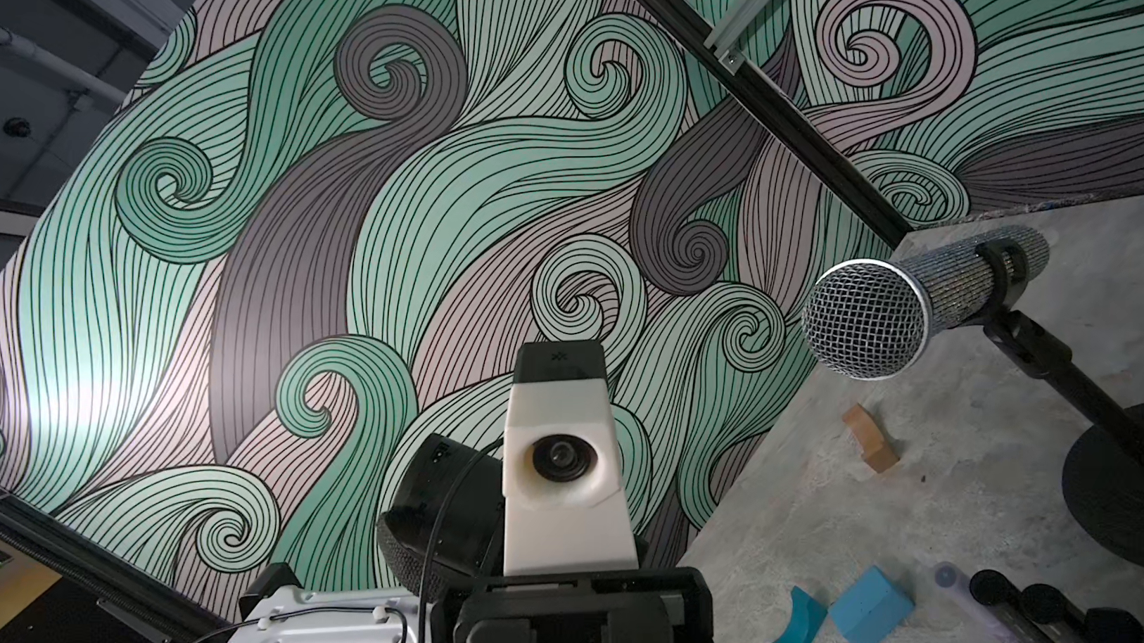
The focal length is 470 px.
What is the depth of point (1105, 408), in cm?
28.7
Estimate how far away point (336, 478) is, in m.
0.64
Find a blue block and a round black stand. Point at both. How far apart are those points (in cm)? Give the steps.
Blue block: at (869, 607), depth ≈ 38.0 cm
Round black stand: at (1109, 499), depth ≈ 30.6 cm
Offset across the image ≈ 15.1 cm
Depth offset = 38.0 − 30.6 = 7.4 cm
Distance = √(offset across the image² + depth offset²) = √(15.1² + 7.4²) = 16.8 cm
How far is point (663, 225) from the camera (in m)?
0.68
